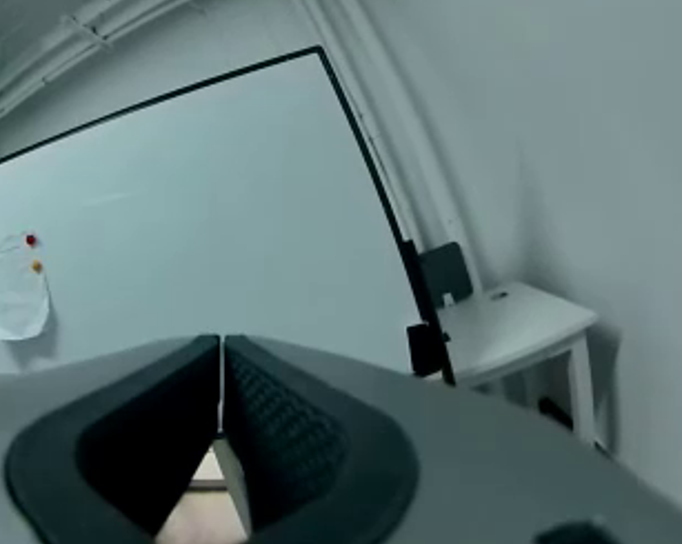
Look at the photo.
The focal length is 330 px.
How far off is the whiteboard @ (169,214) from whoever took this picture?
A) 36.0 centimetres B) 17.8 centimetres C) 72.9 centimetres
C)

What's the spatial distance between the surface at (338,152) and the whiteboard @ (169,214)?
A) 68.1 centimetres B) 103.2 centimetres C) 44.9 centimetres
C)

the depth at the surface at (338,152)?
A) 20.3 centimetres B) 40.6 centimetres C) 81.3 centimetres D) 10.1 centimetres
C)

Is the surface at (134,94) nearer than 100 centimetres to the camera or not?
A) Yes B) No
B)

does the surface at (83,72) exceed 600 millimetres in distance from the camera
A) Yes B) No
A)

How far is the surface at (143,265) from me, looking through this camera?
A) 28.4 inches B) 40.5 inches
A)

